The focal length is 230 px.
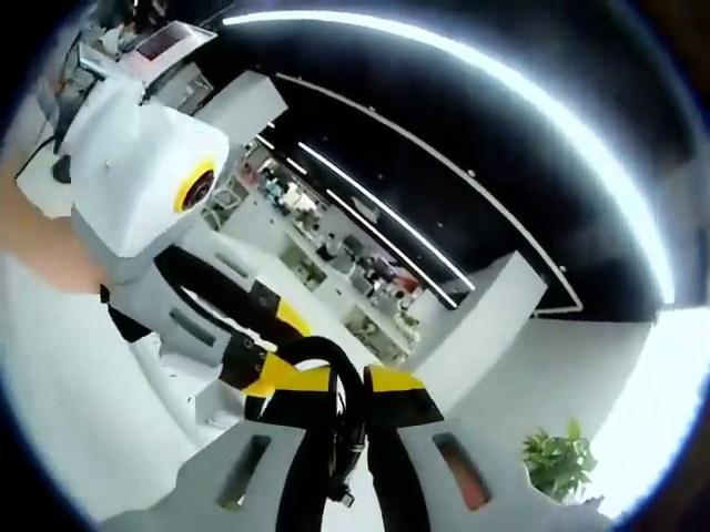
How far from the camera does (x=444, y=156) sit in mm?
2417

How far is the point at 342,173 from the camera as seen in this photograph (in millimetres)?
5006

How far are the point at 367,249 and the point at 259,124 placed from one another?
3.75 metres

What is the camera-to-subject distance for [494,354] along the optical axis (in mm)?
2341

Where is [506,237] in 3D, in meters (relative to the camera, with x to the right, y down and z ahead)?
(2.079, -0.380, 2.679)

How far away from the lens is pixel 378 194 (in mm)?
4941

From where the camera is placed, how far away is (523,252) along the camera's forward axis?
8.325ft

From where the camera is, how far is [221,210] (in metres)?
2.86

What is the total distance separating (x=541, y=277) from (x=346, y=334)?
2995 millimetres

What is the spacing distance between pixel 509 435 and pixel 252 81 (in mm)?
6820

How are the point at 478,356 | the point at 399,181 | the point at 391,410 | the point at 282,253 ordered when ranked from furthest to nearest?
the point at 399,181
the point at 282,253
the point at 478,356
the point at 391,410

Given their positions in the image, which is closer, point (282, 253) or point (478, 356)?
point (478, 356)

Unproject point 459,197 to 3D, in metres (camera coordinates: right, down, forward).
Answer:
(1.514, -0.962, 2.986)

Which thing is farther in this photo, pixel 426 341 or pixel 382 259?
pixel 382 259

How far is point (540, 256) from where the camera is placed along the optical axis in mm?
2224

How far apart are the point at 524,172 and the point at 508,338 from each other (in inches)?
76.17

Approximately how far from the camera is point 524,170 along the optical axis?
171.7 centimetres
